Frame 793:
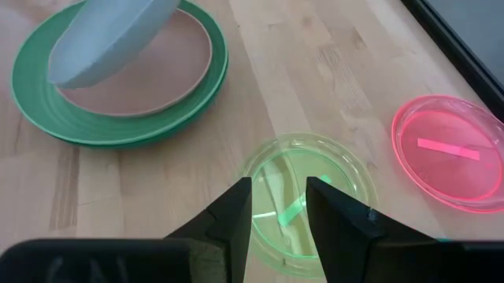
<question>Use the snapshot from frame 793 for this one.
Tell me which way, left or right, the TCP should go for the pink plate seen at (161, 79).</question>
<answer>left</answer>
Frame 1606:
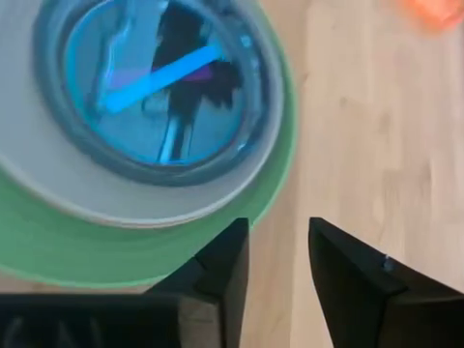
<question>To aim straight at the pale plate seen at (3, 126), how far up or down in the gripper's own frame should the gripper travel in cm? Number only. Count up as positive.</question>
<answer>2.5</answer>
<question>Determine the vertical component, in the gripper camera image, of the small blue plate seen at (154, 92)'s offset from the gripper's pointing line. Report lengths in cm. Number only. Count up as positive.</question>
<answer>3.5</answer>
